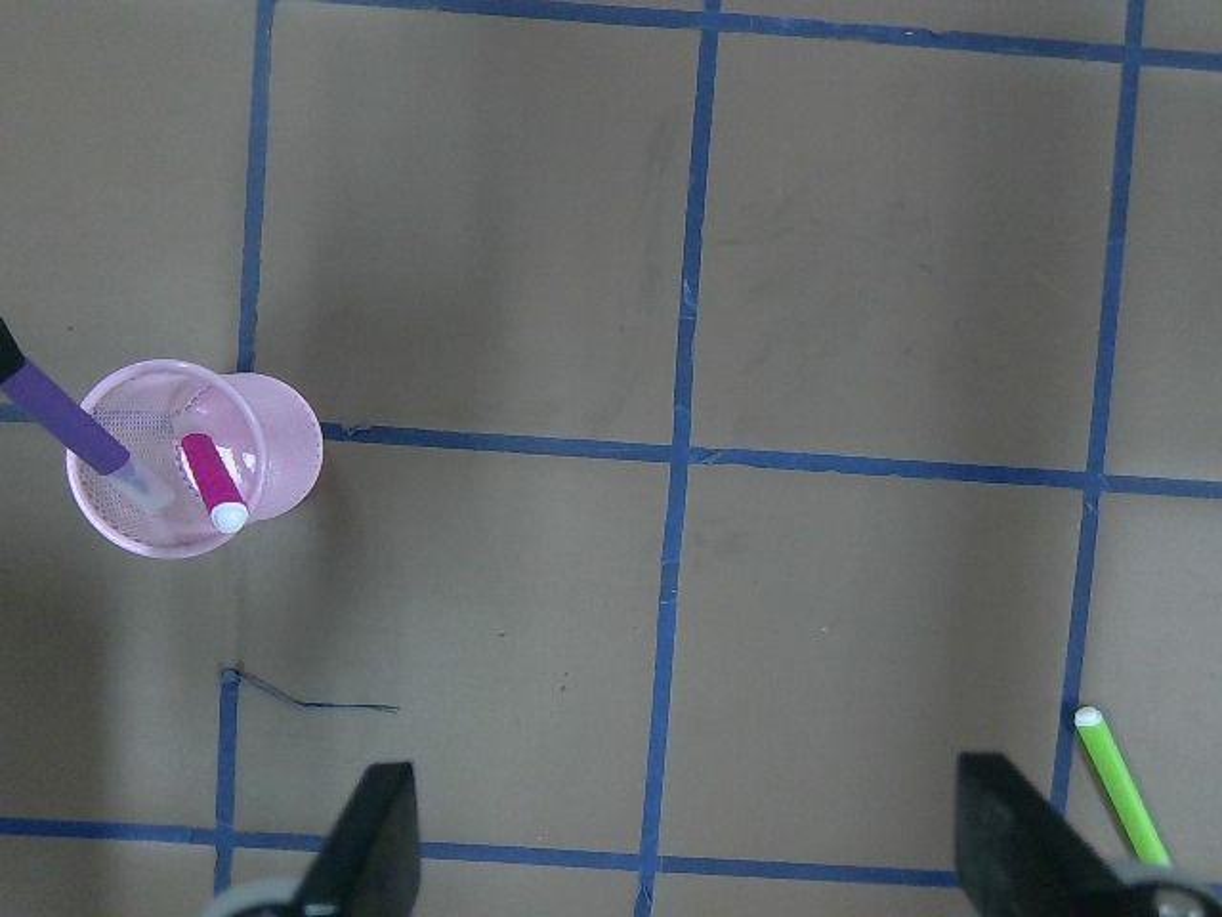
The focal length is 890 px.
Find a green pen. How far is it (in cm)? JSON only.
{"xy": [1093, 726], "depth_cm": 50.6}
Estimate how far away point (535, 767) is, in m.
0.514
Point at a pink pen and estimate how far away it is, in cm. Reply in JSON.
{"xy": [226, 507], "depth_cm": 38.9}
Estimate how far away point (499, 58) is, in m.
0.487
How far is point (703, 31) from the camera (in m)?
0.488
